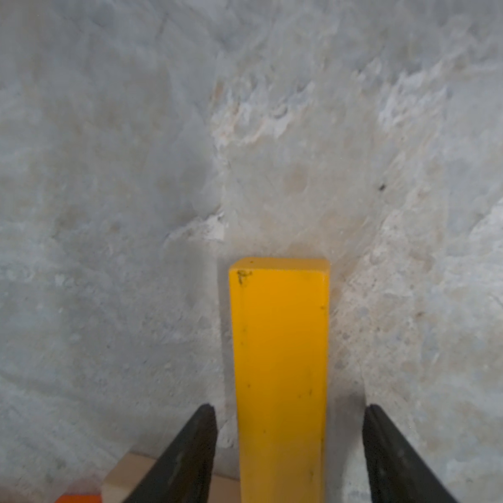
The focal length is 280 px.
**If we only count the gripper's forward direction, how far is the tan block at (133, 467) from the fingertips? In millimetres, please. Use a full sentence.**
The approach-axis offset between the TCP and the tan block at (133, 467) is 6 mm.

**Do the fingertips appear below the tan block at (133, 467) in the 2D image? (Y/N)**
N.

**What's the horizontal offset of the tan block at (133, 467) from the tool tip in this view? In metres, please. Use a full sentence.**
The side offset from the fingertips to the tan block at (133, 467) works out to 0.066 m left.

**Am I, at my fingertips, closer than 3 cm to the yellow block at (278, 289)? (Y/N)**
N.

